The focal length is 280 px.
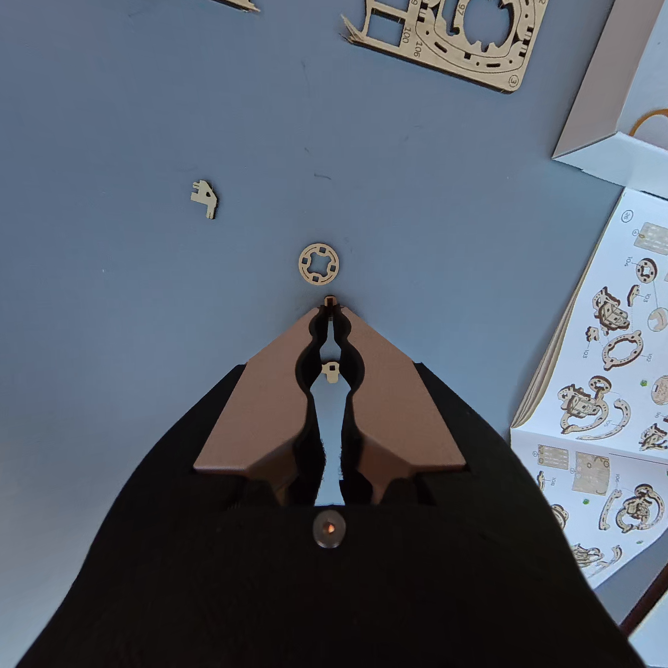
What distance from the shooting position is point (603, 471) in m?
0.196

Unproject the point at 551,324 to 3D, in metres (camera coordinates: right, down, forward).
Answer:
(0.135, -0.006, 0.174)

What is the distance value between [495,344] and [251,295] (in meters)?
0.150

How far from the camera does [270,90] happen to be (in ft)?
0.428

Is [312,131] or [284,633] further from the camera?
[312,131]

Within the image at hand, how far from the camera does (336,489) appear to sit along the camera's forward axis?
196 mm

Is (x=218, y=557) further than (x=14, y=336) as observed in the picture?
No

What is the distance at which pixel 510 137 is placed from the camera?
0.142m

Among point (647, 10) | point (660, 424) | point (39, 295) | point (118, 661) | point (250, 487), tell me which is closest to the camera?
point (118, 661)

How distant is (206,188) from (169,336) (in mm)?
82

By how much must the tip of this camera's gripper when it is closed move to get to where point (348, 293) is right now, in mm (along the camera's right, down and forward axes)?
(10, -10, 6)

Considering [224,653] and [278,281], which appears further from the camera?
[278,281]

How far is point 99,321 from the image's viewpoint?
153 mm

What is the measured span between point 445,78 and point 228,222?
0.126 meters

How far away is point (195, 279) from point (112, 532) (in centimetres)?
12.3

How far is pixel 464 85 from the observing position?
0.135 m

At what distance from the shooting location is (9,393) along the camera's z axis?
0.526 feet

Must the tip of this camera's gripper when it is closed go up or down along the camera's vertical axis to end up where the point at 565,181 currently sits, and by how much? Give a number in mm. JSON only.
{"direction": "up", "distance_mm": 68}

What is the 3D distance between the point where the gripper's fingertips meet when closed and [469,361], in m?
0.095

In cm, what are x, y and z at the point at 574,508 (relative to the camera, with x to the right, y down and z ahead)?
(16.9, 12.3, 19.7)

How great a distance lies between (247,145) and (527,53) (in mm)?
138

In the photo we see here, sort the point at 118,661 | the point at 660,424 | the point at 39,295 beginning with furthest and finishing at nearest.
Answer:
the point at 660,424, the point at 39,295, the point at 118,661

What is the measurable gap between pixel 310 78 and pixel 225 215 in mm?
75

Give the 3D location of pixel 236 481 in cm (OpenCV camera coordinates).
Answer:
(-2.2, 3.3, 6.2)

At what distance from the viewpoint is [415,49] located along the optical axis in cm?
12.7

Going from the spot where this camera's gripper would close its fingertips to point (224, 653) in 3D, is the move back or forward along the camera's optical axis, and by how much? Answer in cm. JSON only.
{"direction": "back", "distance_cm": 11.5}

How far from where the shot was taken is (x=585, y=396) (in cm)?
17.7
